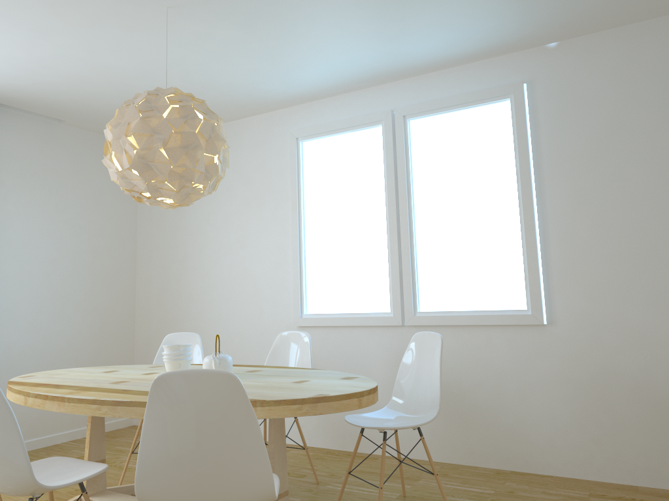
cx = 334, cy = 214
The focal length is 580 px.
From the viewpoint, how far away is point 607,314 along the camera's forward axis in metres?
3.43

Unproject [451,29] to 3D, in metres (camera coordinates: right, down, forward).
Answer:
(0.72, -1.13, 3.53)

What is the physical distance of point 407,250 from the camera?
4.09 m

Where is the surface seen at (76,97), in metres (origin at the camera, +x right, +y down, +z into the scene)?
(-1.99, -0.90, 4.46)

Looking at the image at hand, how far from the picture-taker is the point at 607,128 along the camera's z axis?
354 cm

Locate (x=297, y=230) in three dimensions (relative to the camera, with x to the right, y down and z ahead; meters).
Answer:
(-0.29, 0.13, 4.60)

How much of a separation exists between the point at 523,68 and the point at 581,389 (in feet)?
6.81

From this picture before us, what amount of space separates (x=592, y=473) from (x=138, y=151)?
122 inches

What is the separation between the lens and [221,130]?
3.06 meters

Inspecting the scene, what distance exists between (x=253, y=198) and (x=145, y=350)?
6.03 ft

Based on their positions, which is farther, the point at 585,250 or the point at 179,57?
the point at 179,57

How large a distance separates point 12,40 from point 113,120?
3.98ft

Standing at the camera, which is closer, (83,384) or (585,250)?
(83,384)

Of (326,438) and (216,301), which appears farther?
(216,301)

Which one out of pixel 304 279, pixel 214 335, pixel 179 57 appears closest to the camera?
pixel 179 57

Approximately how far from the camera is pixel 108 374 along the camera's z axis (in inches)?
124

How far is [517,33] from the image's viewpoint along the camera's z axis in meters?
3.61

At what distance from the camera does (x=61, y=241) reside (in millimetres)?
4957

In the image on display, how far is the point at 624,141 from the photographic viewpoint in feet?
11.4

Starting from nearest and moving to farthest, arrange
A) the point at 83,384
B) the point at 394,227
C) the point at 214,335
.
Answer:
the point at 83,384
the point at 394,227
the point at 214,335

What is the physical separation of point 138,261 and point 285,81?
8.19ft

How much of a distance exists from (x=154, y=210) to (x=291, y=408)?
3814 millimetres

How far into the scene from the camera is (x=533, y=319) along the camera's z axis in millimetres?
3596
